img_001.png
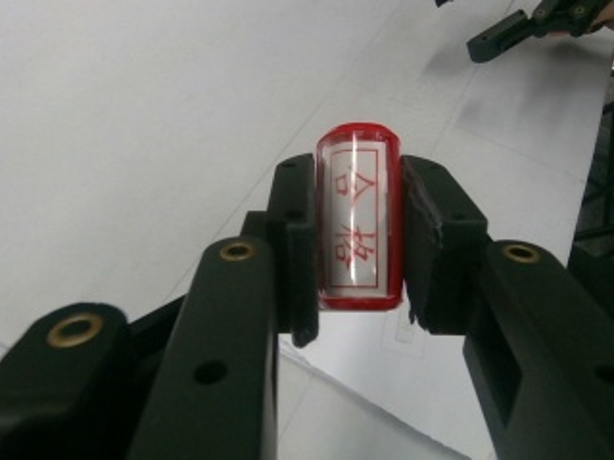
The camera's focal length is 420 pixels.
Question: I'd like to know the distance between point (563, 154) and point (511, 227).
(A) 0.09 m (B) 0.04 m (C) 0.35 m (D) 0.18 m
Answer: (A)

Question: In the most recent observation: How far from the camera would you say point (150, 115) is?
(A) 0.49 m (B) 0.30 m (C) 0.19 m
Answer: (B)

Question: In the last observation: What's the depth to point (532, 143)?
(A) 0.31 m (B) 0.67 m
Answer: (A)

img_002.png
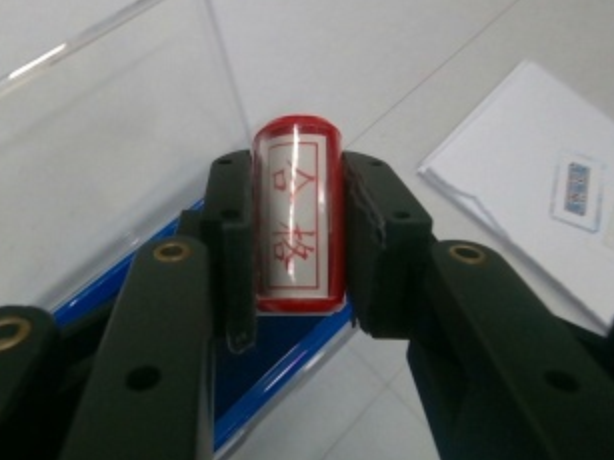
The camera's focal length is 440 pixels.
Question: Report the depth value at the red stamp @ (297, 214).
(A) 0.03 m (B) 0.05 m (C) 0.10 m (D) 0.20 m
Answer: (C)

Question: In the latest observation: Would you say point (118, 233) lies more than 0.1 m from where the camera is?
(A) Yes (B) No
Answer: (A)

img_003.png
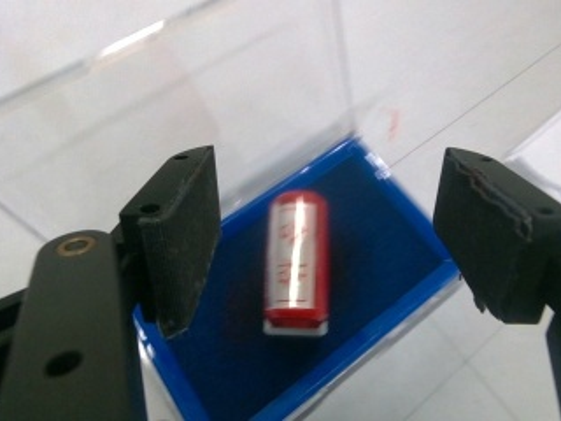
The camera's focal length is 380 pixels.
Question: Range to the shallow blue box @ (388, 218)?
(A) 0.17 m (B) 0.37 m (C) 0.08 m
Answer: (A)

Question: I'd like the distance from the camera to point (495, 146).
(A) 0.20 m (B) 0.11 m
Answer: (A)

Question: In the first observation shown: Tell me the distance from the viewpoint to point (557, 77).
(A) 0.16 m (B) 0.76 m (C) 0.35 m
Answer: (C)

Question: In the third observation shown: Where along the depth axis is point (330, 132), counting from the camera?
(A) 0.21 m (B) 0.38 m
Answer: (A)

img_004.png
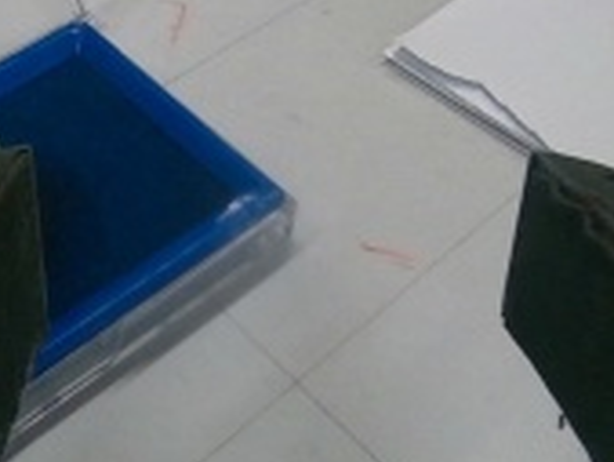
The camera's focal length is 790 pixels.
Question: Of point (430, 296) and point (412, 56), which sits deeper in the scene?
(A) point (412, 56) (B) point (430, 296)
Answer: (A)

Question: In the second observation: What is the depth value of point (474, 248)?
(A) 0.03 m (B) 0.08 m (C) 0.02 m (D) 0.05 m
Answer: (B)

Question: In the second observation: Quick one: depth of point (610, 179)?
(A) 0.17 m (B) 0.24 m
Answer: (B)

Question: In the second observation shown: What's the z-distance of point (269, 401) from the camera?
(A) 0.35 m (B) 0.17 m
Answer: (B)

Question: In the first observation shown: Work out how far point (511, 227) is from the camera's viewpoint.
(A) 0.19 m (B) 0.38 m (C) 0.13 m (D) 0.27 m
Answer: (D)

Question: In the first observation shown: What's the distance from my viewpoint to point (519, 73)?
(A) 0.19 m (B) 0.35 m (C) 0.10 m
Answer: (B)

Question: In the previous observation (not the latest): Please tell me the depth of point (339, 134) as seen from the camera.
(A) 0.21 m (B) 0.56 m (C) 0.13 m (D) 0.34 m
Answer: (A)

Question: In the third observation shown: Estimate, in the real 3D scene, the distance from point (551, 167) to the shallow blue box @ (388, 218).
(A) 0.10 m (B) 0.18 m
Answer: (A)

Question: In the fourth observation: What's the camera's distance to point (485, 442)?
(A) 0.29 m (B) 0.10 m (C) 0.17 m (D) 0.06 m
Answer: (C)

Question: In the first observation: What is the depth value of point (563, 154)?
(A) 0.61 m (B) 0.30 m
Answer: (B)

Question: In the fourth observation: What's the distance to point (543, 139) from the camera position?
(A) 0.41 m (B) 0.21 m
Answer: (B)

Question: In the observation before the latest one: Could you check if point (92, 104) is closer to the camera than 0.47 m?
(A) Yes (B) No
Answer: (A)

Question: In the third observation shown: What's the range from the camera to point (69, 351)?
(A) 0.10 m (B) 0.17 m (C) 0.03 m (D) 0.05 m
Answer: (D)

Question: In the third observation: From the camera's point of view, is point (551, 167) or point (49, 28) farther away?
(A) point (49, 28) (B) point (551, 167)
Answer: (A)

